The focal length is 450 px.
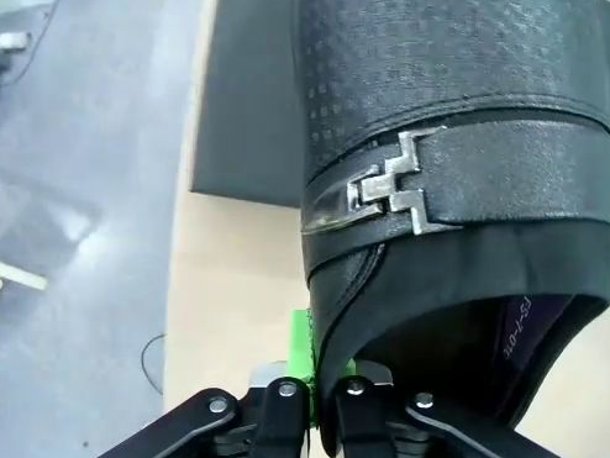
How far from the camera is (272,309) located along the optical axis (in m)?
0.439

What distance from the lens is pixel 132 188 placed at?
52.02 inches

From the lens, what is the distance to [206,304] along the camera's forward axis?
43.7 cm

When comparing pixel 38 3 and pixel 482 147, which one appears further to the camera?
pixel 38 3

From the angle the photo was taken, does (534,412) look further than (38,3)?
No

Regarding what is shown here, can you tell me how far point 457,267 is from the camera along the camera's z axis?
8.3 centimetres

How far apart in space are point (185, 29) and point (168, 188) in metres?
0.546

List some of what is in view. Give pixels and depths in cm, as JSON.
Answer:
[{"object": "stand", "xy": [246, 100], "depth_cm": 36.4}, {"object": "desk", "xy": [227, 300], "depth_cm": 43.8}, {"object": "silver buckle", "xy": [393, 189], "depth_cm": 8.5}, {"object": "black shoe", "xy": [456, 100], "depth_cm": 8.3}]

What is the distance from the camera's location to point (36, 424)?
127.3 centimetres

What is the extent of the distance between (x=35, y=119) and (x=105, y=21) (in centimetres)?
42.7

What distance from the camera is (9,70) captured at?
1.342 metres

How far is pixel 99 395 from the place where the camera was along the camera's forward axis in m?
1.285

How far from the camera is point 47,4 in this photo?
1.361 m

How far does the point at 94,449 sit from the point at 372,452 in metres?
1.567

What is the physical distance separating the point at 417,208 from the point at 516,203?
1.9 cm

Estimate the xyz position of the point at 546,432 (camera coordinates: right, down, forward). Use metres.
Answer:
(0.290, 0.247, 0.442)

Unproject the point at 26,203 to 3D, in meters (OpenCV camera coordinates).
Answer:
(-0.951, -0.083, 1.314)

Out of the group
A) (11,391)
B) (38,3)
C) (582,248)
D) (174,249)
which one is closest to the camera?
(582,248)
